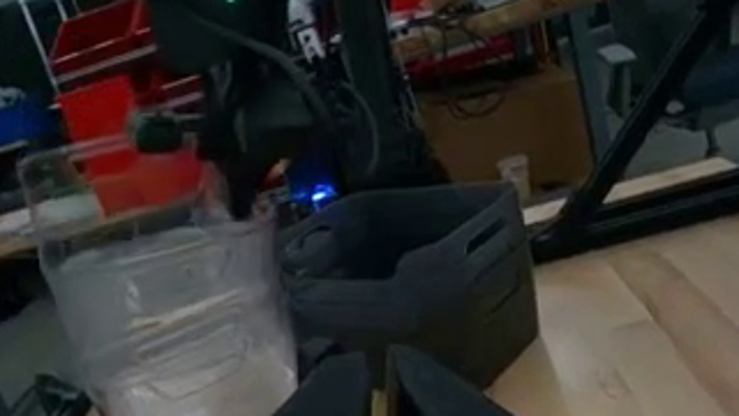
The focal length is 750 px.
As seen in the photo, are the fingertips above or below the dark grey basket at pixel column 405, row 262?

below

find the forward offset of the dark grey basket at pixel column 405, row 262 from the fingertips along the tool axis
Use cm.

40.4 cm

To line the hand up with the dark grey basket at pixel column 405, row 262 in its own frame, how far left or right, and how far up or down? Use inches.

right: 1.9 in, then down: 5.1 in

